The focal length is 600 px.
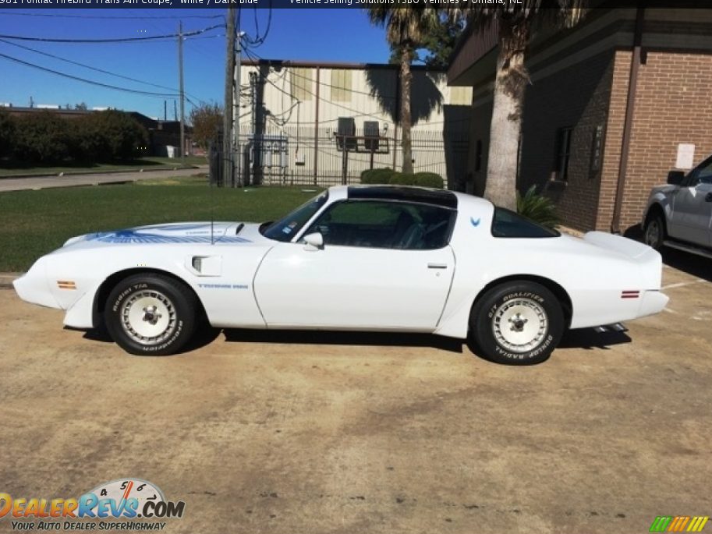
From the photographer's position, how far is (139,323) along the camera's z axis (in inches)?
178

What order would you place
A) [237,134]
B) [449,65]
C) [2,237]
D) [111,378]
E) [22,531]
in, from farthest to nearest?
1. [237,134]
2. [449,65]
3. [2,237]
4. [111,378]
5. [22,531]

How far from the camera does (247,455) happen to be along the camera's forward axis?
10.5ft

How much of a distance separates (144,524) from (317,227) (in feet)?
8.38

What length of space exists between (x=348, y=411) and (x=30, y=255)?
5971mm

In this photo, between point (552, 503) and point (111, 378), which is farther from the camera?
point (111, 378)

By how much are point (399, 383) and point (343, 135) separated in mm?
26244

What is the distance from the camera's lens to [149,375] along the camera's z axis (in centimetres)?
423

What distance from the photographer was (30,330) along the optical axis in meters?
5.25

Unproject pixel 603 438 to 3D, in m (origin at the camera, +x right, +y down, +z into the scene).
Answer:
(1.43, 0.99, 3.47)

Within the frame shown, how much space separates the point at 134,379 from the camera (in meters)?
4.16

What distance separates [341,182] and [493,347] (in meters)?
25.6

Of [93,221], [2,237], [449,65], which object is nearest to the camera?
[2,237]

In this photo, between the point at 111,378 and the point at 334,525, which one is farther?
the point at 111,378

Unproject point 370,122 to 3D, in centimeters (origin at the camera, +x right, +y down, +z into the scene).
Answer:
(73, -719, 2986)

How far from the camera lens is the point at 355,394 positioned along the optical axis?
13.2ft

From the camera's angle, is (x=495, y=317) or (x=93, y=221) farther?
(x=93, y=221)

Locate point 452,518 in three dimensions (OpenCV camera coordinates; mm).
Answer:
(434, 1131, 2688)

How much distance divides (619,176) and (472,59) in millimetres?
7907

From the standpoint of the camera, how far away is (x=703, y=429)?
11.8 ft

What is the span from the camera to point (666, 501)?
2.86m

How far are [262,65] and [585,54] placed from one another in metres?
20.1

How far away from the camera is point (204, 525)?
2.61 meters
